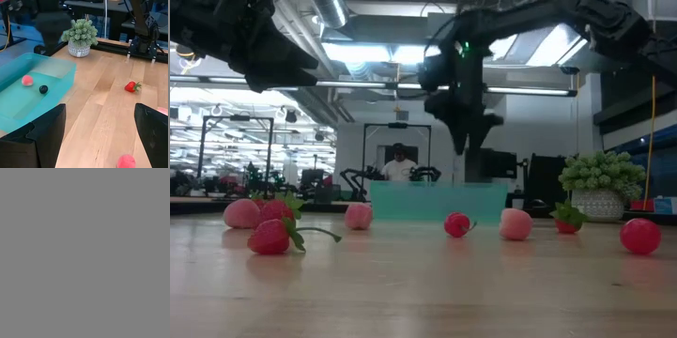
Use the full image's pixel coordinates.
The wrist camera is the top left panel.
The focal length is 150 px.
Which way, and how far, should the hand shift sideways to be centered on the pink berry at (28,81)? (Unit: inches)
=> 7.3 to the left
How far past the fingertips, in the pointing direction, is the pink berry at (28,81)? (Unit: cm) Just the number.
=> 33.3
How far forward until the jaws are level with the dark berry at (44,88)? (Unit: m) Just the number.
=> 0.302
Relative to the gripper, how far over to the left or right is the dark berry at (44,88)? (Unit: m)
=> 0.132 to the left
